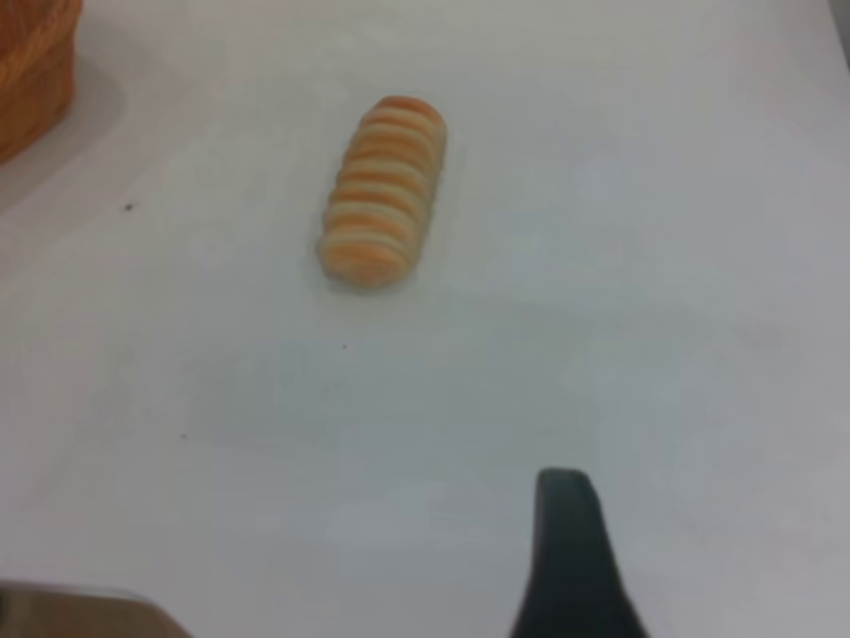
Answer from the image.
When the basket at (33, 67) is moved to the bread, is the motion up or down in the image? down
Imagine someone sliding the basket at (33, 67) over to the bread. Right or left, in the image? right
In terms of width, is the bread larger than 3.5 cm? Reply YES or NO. YES
